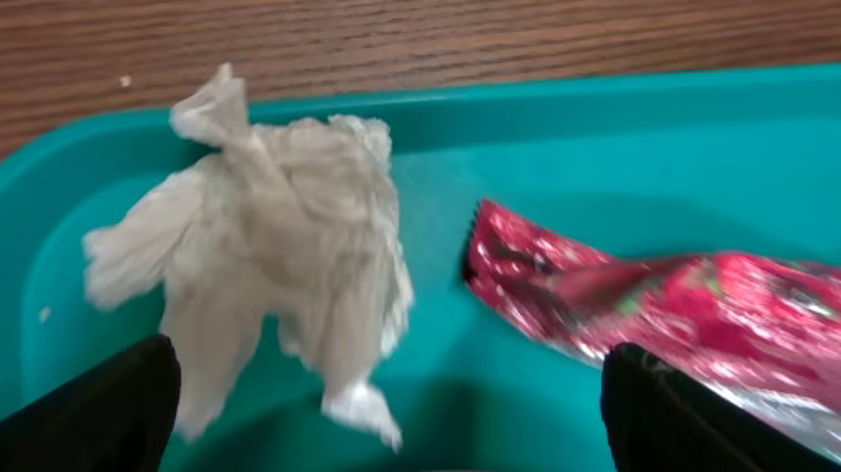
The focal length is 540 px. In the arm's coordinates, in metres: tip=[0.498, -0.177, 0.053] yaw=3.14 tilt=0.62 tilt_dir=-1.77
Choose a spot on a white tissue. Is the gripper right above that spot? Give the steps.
White tissue: pixel (261, 233)
Going straight down, the gripper lands at: (371, 339)
Error right in the image ≈ -0.026 m
Error up in the image ≈ 0.024 m
Image right, in the arm's axes = (cos(yaw), sin(yaw)) = (cos(3.14), sin(3.14)) = (-1.000, 0.002)
Image up, in the arm's axes = (-sin(yaw), cos(yaw)) = (-0.002, -1.000)
Move = error right · image right + error up · image up = -0.026 · (-1.000, 0.002) + 0.024 · (-0.002, -1.000) = (0.026, -0.024) m
Target = tip + move = (0.498, -0.177) + (0.026, -0.024) = (0.524, -0.201) m
Distance to move = √(0.026² + (-0.024)²) = 0.035 m
Lined up (within 0.02 m)? 0.035 ≥ 0.02, so no
